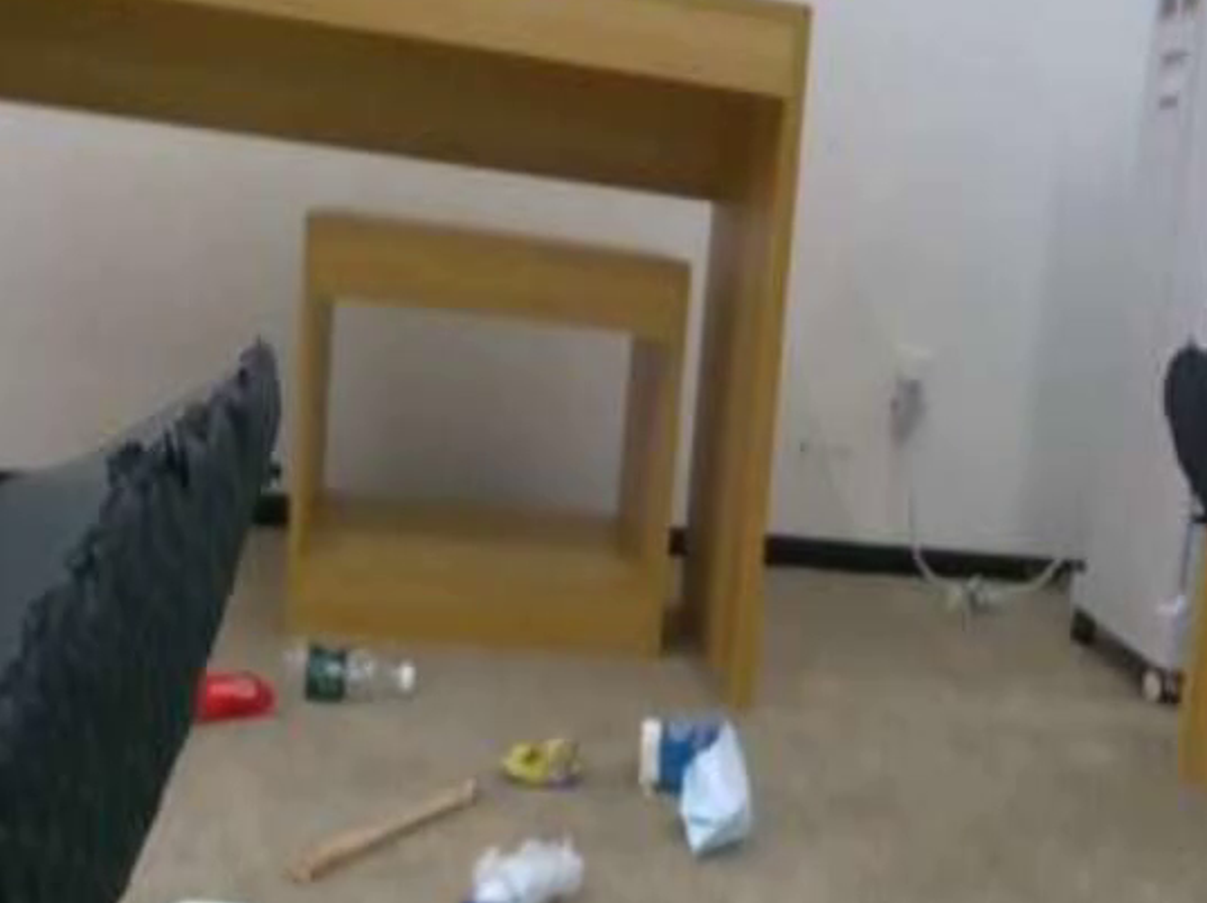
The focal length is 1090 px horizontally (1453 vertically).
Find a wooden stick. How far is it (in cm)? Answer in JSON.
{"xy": [349, 843], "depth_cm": 111.2}
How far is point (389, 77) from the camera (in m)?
1.74
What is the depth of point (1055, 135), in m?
2.28
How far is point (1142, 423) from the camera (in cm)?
189.3
